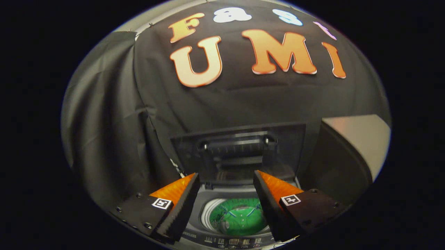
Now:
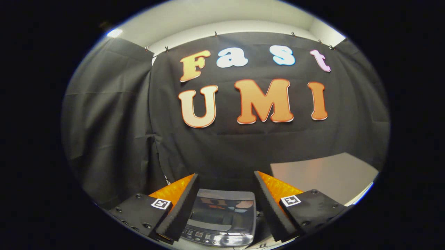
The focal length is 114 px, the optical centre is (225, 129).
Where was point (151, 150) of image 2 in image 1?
[146, 128]
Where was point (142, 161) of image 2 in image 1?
[138, 146]
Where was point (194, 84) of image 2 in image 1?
[188, 41]
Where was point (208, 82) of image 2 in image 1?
[207, 35]
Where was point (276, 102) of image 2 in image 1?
[296, 52]
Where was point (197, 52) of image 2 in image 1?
[188, 16]
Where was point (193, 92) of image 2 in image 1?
[188, 48]
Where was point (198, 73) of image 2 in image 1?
[192, 30]
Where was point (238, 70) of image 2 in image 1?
[242, 23]
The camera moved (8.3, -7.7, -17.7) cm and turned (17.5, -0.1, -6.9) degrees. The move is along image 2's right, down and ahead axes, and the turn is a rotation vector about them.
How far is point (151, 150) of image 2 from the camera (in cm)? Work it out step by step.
In image 1: (146, 128)
Lens distortion: too large to triangulate
Depth ≈ 77.5 cm
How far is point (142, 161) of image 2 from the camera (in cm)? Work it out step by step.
In image 1: (138, 146)
Lens distortion: too large to triangulate
Depth ≈ 68.3 cm
